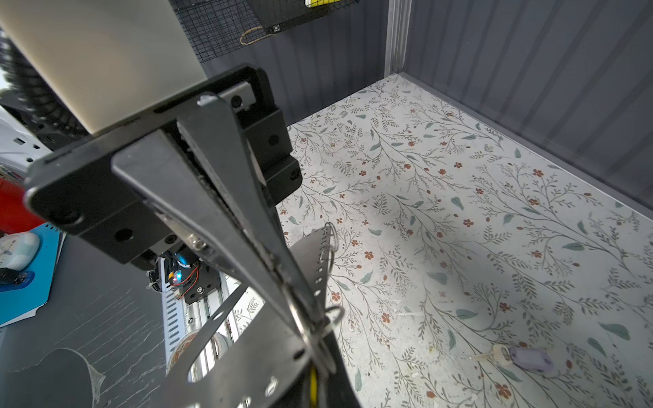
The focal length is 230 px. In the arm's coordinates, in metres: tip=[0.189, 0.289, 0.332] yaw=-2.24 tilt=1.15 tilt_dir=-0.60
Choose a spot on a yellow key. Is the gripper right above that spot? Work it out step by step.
Yellow key: at (313, 387)
Going straight down, the gripper lands at: (317, 330)
Offset right in the image ≈ 0.003 m
Offset up in the image ≈ -0.019 m
Image right, in the arm's axes = (cos(yaw), sin(yaw)) = (cos(-2.24), sin(-2.24)) = (-0.620, -0.784)
Image up, in the arm's axes = (-sin(yaw), cos(yaw)) = (0.784, -0.620)
Move = offset right × image right + offset up × image up = 0.003 × (-0.620, -0.784) + (-0.019) × (0.784, -0.620) = (-0.017, 0.009) m
Goal = tip + move = (0.189, 0.289) + (-0.017, 0.009) = (0.172, 0.298) m
Distance to move = √((-0.017)² + 0.009²) = 0.019 m
Lined up (within 0.02 m)? 0.019 < 0.02, so yes
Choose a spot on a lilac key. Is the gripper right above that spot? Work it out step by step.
Lilac key: at (530, 359)
Going straight down, the gripper lands at: (317, 330)
Offset right in the image ≈ 0.248 m
Offset up in the image ≈ 0.022 m (measured parallel to the ground, though from here the point appears below the landing spot)
Image right, in the arm's axes = (cos(yaw), sin(yaw)) = (cos(-2.24), sin(-2.24)) = (-0.620, -0.784)
Image up, in the arm's axes = (-sin(yaw), cos(yaw)) = (0.784, -0.620)
Move = offset right × image right + offset up × image up = 0.248 × (-0.620, -0.784) + 0.022 × (0.784, -0.620) = (-0.137, -0.208) m
Goal = tip + move = (0.189, 0.289) + (-0.137, -0.208) = (0.052, 0.081) m
Distance to move = √((-0.137)² + (-0.208)²) = 0.249 m
Lined up (within 0.02 m)? 0.249 ≥ 0.02, so no
